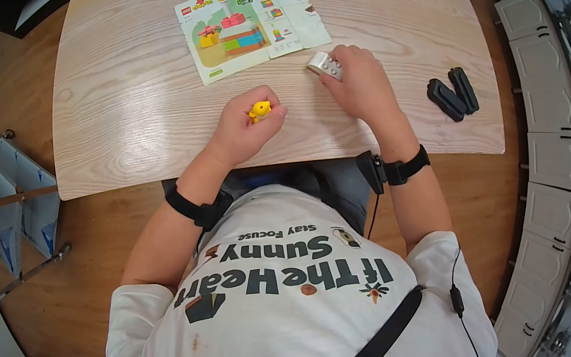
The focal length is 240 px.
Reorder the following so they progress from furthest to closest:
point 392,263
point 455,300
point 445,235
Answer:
point 445,235 → point 392,263 → point 455,300

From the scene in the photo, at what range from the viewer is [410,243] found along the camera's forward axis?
366mm

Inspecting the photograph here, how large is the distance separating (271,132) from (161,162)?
0.210 meters

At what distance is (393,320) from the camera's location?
174mm

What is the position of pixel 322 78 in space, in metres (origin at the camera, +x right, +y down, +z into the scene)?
(0.060, -0.164, 0.366)

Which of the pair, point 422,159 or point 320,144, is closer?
point 422,159

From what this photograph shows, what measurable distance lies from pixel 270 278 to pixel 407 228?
0.252m

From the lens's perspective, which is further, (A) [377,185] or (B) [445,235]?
(A) [377,185]

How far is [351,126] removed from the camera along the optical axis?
0.407 metres

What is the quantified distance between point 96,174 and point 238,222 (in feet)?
1.000

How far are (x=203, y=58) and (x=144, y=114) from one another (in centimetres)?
14.0

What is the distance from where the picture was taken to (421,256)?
0.292m

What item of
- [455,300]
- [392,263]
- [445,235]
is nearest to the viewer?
[455,300]

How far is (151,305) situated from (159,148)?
0.256 metres

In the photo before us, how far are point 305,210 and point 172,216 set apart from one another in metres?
0.186

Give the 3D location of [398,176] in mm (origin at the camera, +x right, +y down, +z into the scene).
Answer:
(163, -7, 322)

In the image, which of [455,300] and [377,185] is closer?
[455,300]

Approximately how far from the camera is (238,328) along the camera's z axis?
0.166m

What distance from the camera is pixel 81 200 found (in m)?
1.080

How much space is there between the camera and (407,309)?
18.6 cm

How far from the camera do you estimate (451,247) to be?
0.923ft

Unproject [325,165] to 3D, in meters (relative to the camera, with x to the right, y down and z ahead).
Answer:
(0.102, -0.034, 0.616)

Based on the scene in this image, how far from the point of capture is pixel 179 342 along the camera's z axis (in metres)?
0.158
